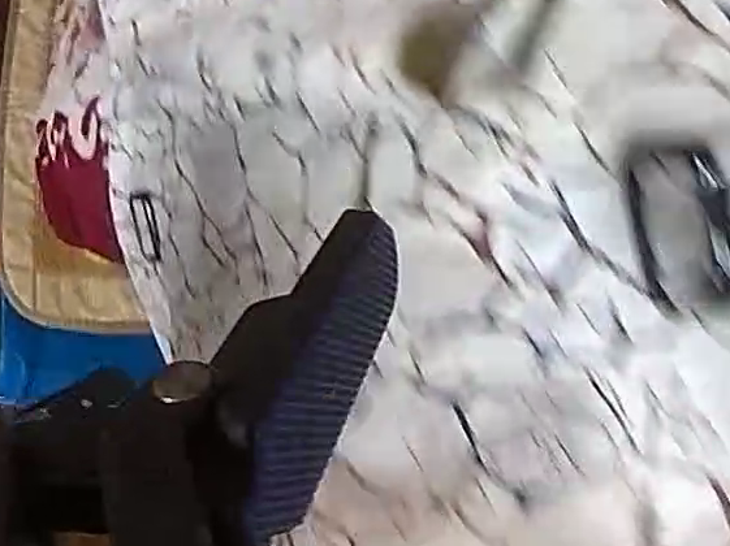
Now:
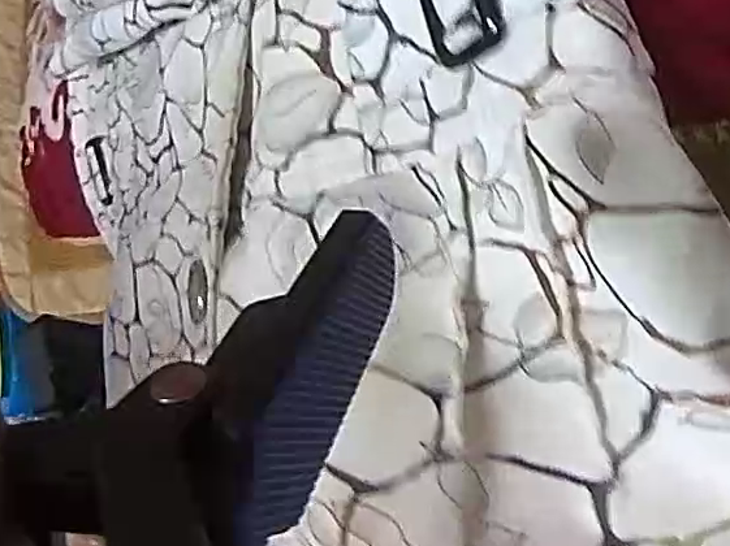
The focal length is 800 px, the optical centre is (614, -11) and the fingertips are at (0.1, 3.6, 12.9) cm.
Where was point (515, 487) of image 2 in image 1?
out of view
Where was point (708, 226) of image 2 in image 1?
out of view
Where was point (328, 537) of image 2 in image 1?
out of view
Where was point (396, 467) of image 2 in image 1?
out of view
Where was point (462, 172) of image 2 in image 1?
[652, 397]
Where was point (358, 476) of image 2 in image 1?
out of view
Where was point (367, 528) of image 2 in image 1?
out of view
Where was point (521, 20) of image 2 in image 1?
out of view
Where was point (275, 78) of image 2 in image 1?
[415, 246]
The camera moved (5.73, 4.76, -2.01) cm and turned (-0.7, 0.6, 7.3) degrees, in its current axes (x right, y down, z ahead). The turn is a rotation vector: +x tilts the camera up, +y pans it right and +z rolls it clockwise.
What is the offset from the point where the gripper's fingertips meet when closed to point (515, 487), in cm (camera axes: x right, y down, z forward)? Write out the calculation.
Match in image 1: out of view, so can't triangulate
Depth ~ 15.2 cm
Right of the camera ~ -2.2 cm
Down from the camera ~ 11.1 cm
From the fingertips = (right, down, depth) - fingertips = (-2.2, 11.1, 15.2) - (0.1, 3.6, 12.9) = (-2.3, 7.5, 2.3) cm
Would closing now pinch that exact spot? no
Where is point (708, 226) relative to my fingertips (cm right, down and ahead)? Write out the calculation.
Match in image 1: out of view, so can't triangulate
Depth ~ 14.5 cm
Right of the camera ~ 1.8 cm
Down from the camera ~ 4.5 cm
From the fingertips = (right, down, depth) - fingertips = (1.8, 4.5, 14.5) - (0.1, 3.6, 12.9) = (1.7, 0.9, 1.6) cm
Would closing now pinch that exact spot? maybe
